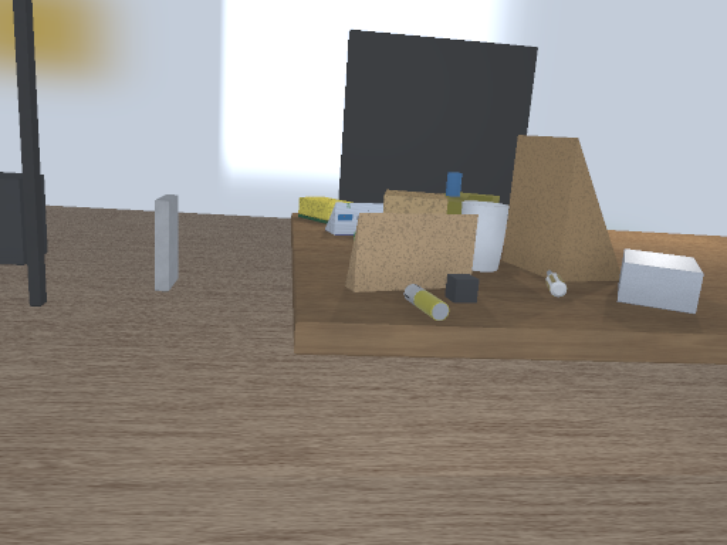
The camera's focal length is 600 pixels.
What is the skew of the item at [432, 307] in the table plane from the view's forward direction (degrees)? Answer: 19
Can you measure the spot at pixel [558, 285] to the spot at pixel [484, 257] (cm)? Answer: 12.6
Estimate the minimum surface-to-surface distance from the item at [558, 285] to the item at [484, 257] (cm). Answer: 6.3
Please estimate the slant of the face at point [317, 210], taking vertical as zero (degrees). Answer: 0
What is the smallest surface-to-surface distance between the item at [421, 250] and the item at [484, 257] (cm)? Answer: 7.4
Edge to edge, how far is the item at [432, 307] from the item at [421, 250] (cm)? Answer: 4.0
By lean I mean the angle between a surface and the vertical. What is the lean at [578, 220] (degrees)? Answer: 0
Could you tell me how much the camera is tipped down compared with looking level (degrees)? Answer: 13
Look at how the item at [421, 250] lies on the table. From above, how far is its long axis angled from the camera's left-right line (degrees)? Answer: 24
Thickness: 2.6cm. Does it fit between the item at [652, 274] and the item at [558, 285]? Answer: yes
